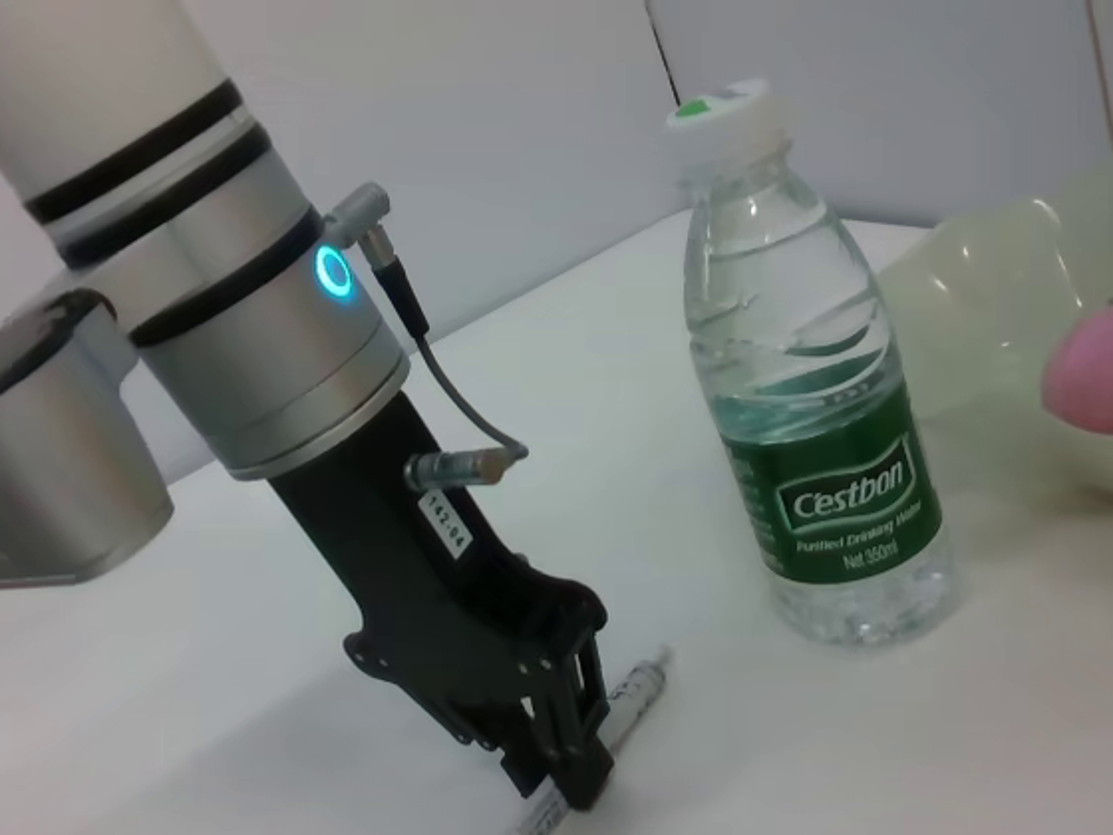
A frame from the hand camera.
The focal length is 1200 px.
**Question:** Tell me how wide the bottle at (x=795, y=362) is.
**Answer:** 6 cm

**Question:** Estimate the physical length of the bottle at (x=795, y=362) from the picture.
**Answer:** 18 cm

